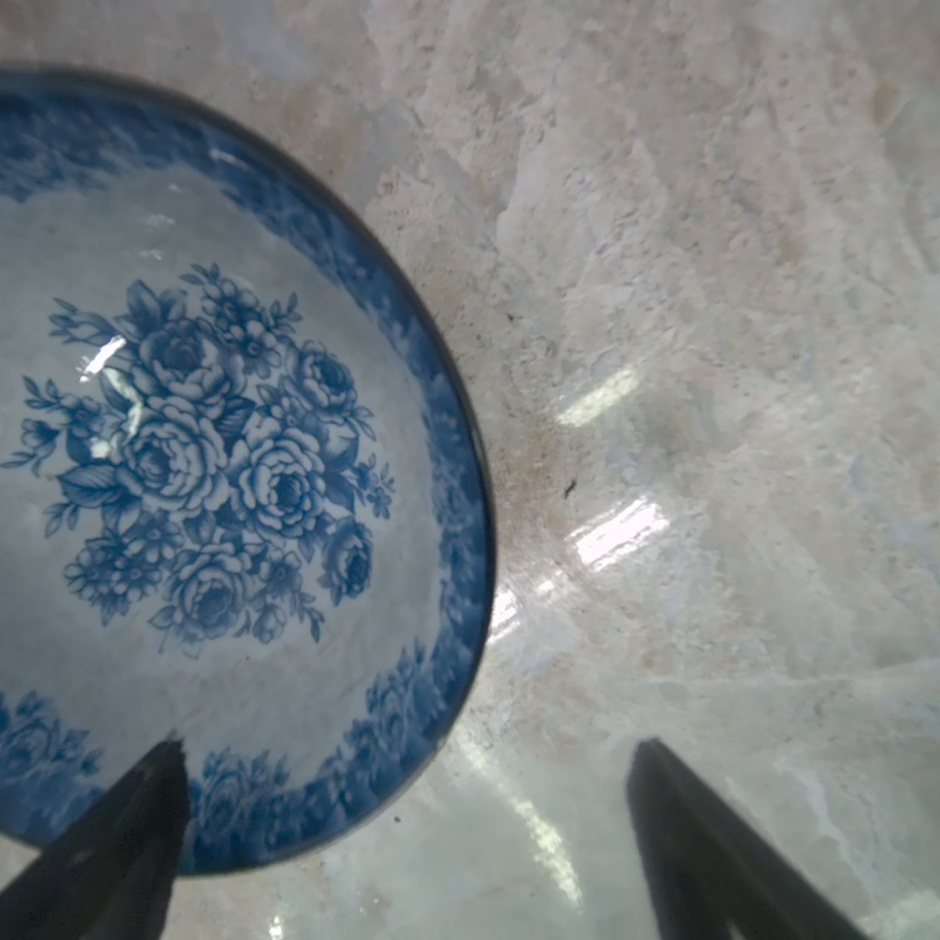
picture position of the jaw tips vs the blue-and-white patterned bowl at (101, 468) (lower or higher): Lower.
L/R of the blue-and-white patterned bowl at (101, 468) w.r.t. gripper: Left.
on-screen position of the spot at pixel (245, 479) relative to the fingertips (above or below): Above.
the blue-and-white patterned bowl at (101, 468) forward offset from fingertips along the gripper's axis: 51 millimeters.
